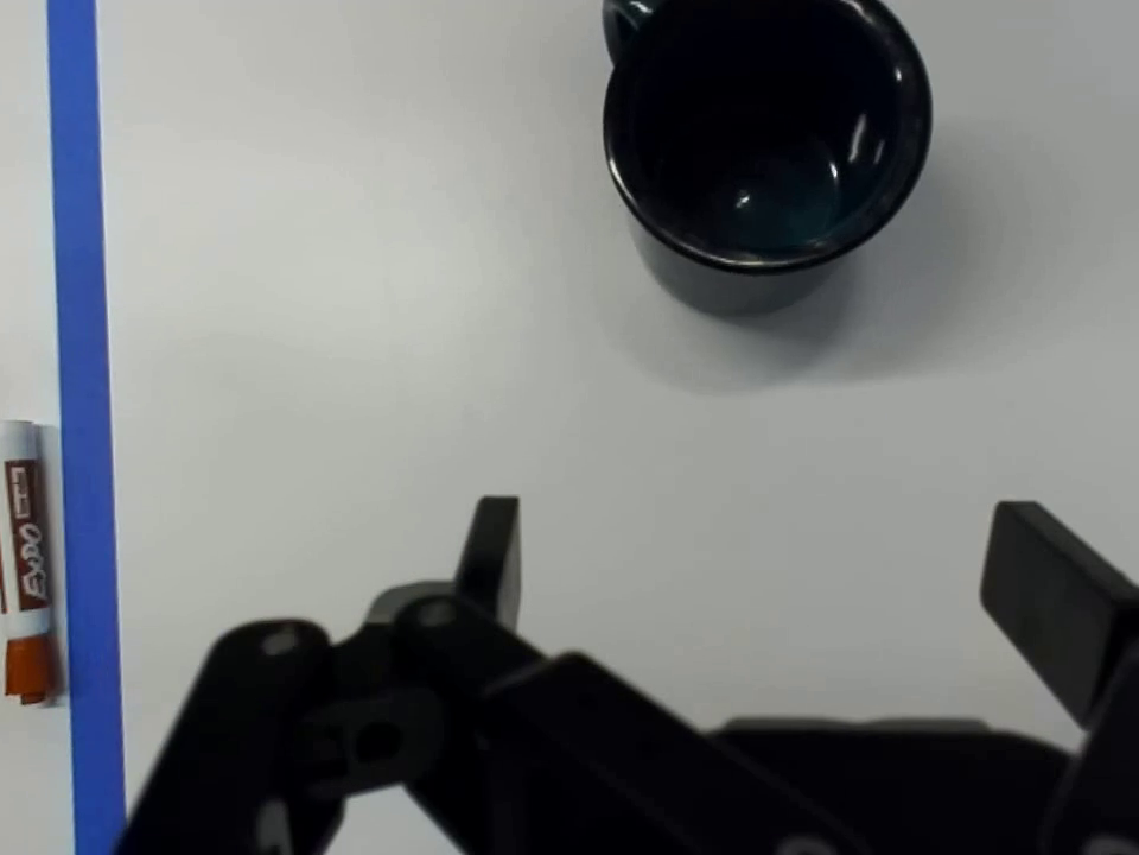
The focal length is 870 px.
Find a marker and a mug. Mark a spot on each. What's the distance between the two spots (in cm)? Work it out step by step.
Marker: pixel (17, 506), depth ≈ 38.2 cm
Mug: pixel (765, 93), depth ≈ 34.0 cm
Gap in the image plane ≈ 36.0 cm
Depth gap = 38.2 − 34.0 = 4.2 cm
Distance = √(gap in the image plane² + depth gap²) = √(36.0² + 4.2²) = 36.2 cm
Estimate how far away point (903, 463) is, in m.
0.356
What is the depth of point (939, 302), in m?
0.360
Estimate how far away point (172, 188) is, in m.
0.391
